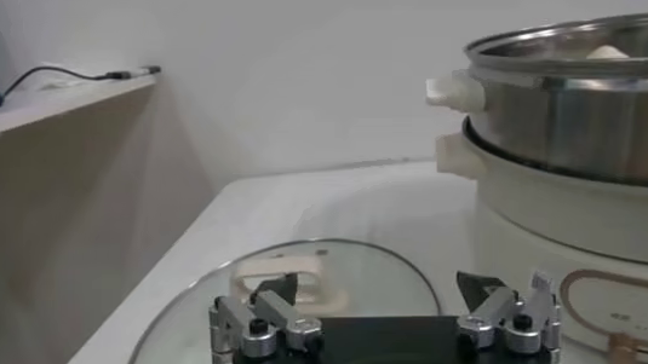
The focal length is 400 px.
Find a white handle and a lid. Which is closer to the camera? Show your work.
White handle: at (454, 90), depth ≈ 31.5 cm
Lid: at (360, 281), depth ≈ 41.5 cm
Compare the depths: 31.5 < 41.5
Answer: white handle
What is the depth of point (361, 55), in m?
0.65
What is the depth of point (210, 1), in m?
0.63
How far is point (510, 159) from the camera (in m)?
0.29
